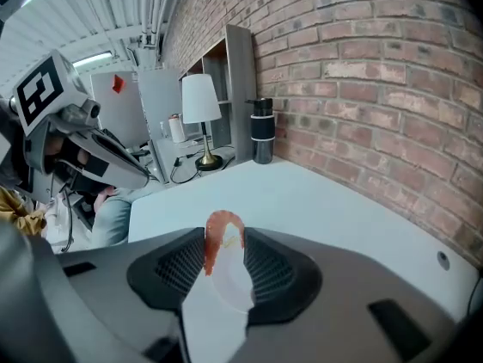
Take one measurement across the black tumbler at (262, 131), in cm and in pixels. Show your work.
Real span ~ 23.9 cm
Endpoints: (259, 99), (266, 163)
Apparent span = sqrt((266 - 259)**2 + (163 - 99)**2) = 64 px
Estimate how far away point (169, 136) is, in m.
1.11
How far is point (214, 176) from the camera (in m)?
0.46
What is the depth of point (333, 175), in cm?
35.6
